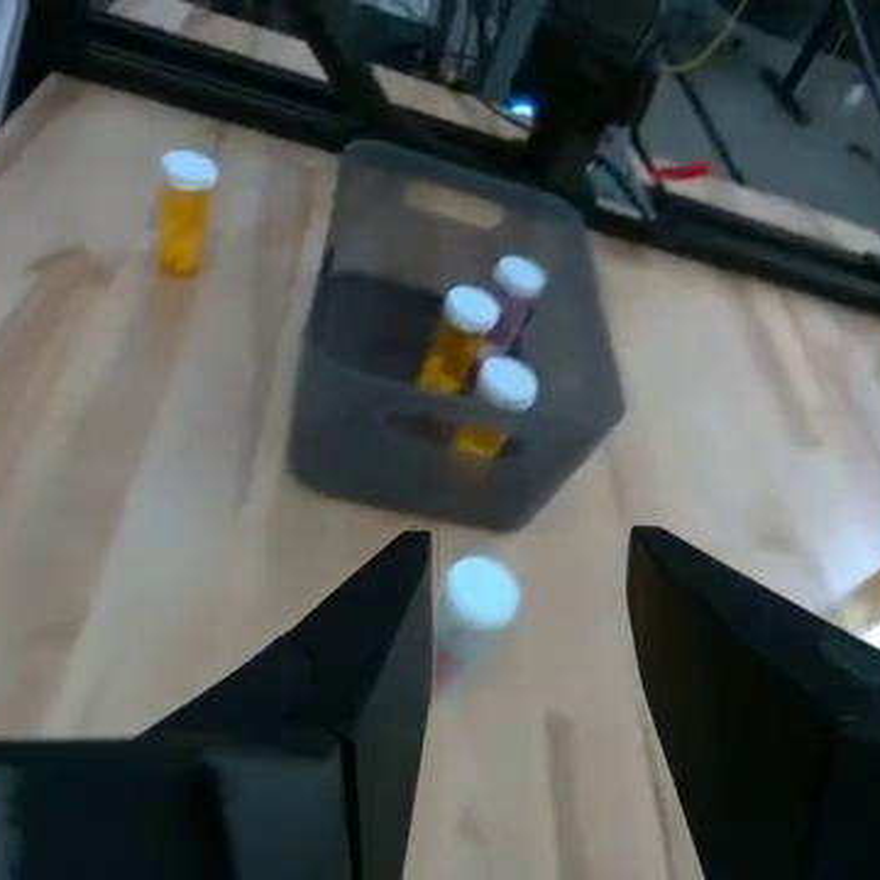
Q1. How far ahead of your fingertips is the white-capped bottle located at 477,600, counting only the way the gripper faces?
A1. 137 mm

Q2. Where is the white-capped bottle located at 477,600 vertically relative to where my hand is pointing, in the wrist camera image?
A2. down 91 mm

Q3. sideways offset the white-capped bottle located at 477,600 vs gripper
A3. left 10 mm

